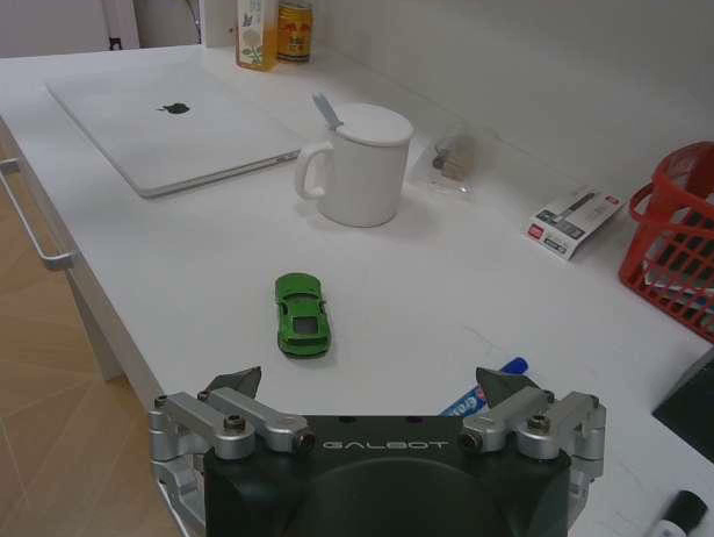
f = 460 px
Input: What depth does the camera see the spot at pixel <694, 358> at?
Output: 40.0 centimeters.
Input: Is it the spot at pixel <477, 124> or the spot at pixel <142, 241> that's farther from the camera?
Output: The spot at pixel <477, 124>.
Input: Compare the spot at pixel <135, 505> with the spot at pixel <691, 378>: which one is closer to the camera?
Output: The spot at pixel <691, 378>.
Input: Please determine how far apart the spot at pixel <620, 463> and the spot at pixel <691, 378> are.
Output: 7.7 centimeters.
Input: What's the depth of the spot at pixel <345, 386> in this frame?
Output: 32.3 centimeters.
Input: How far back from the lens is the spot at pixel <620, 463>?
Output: 31.2 centimeters.
